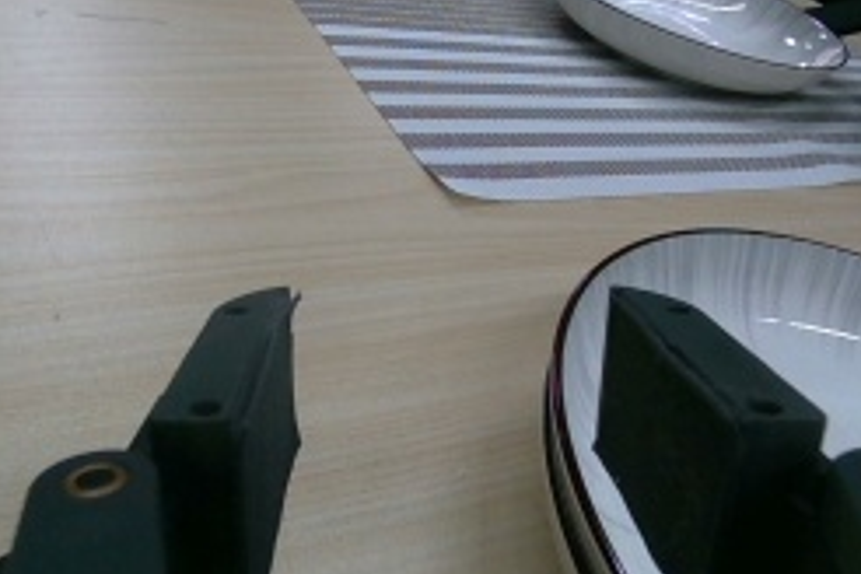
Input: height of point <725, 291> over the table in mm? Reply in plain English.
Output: It's 31mm up.
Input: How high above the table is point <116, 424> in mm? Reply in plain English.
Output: It's 0mm up.
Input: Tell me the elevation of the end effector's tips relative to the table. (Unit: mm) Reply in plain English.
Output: The drop is 68mm.
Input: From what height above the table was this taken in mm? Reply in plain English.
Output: It's 143mm up.
